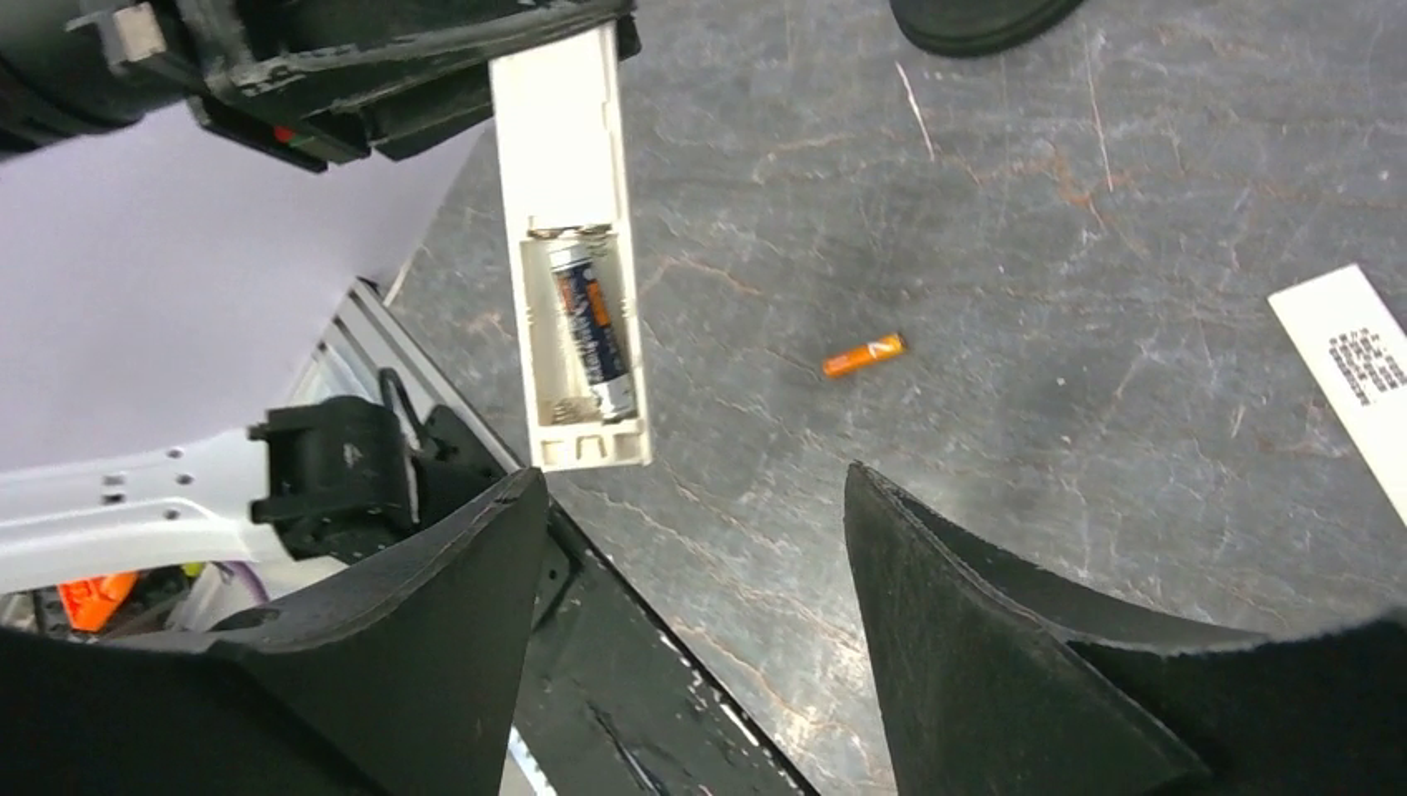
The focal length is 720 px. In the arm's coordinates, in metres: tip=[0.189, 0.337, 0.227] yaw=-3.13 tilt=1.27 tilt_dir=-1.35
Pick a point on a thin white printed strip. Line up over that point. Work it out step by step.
Thin white printed strip: at (1331, 310)
Where the gripper would land: (961, 565)
Gap right in the picture ≈ 0.148 m
Gap up in the picture ≈ 0.085 m
Picture right, in the arm's axes = (cos(yaw), sin(yaw)) = (cos(-3.13), sin(-3.13)) = (-1.000, -0.012)
Picture up, in the arm's axes = (-sin(yaw), cos(yaw)) = (0.012, -1.000)
Move = gap right × picture right + gap up × picture up = 0.148 × (-1.000, -0.012) + 0.085 × (0.012, -1.000) = (-0.147, -0.087) m
Goal = tip + move = (0.189, 0.337) + (-0.147, -0.087) = (0.042, 0.250) m
Distance to move = √((-0.147)² + (-0.087)²) = 0.171 m
Lined up before the move (within 0.02 m)? 0.171 ≥ 0.02, so no
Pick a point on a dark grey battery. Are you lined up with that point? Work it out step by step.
Dark grey battery: at (573, 269)
Where the gripper would land: (961, 565)
Gap right in the picture ≈ -0.026 m
Gap up in the picture ≈ 0.052 m
Picture right, in the arm's axes = (cos(yaw), sin(yaw)) = (cos(-3.13), sin(-3.13)) = (-1.000, -0.012)
Picture up, in the arm's axes = (-sin(yaw), cos(yaw)) = (0.012, -1.000)
Move = gap right × picture right + gap up × picture up = -0.026 × (-1.000, -0.012) + 0.052 × (0.012, -1.000) = (0.027, -0.052) m
Goal = tip + move = (0.189, 0.337) + (0.027, -0.052) = (0.216, 0.285) m
Distance to move = √(0.027² + (-0.052)²) = 0.059 m
Lined up (within 0.02 m)? 0.059 ≥ 0.02, so no
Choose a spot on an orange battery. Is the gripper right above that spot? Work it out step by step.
Orange battery: at (881, 349)
Where the gripper would land: (961, 565)
Gap right in the picture ≈ -0.025 m
Gap up in the picture ≈ 0.107 m
Picture right, in the arm's axes = (cos(yaw), sin(yaw)) = (cos(-3.13), sin(-3.13)) = (-1.000, -0.012)
Picture up, in the arm's axes = (-sin(yaw), cos(yaw)) = (0.012, -1.000)
Move = gap right × picture right + gap up × picture up = -0.025 × (-1.000, -0.012) + 0.107 × (0.012, -1.000) = (0.026, -0.107) m
Goal = tip + move = (0.189, 0.337) + (0.026, -0.107) = (0.215, 0.230) m
Distance to move = √(0.026² + (-0.107)²) = 0.110 m
Lined up (within 0.02 m)? 0.110 ≥ 0.02, so no
